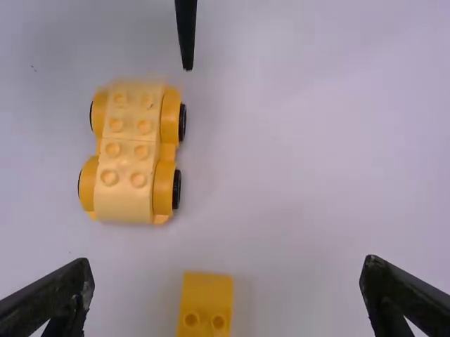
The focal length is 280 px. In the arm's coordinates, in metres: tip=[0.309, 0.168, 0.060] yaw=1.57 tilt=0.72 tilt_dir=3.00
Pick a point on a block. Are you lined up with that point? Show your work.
Block: pixel (204, 302)
Going straight down, the gripper lands at: (211, 259)
Offset right in the picture ≈ -0.005 m
Offset up in the picture ≈ -0.024 m
Picture right, in the arm's axes = (cos(yaw), sin(yaw)) = (cos(1.57), sin(1.57)) = (0.001, 1.000)
Picture up, in the arm's axes = (-sin(yaw), cos(yaw)) = (-1.000, 0.001)
Move = offset right · picture right + offset up · picture up = -0.005 · (0.001, 1.000) + (-0.024) · (-1.000, 0.001) = (0.024, -0.005) m
New position = tip + move = (0.309, 0.168) + (0.024, -0.005) = (0.333, 0.163) m
Distance to move = √(0.024² + (-0.005)²) = 0.025 m
Lined up (within 0.02 m)? 0.025 ≥ 0.02, so no
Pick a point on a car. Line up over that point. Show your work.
Car: pixel (127, 150)
Going straight down, the gripper lands at: (211, 259)
Offset right in the picture ≈ -0.052 m
Offset up in the picture ≈ 0.063 m
Picture right, in the arm's axes = (cos(yaw), sin(yaw)) = (cos(1.57), sin(1.57)) = (0.001, 1.000)
Picture up, in the arm's axes = (-sin(yaw), cos(yaw)) = (-1.000, 0.001)
Move = offset right · picture right + offset up · picture up = -0.052 · (0.001, 1.000) + 0.063 · (-1.000, 0.001) = (-0.063, -0.052) m
New position = tip + move = (0.309, 0.168) + (-0.063, -0.052) = (0.246, 0.116) m
Distance to move = √((-0.063)² + (-0.052)²) = 0.082 m
Lined up before the move (within 0.02 m)? 0.082 ≥ 0.02, so no
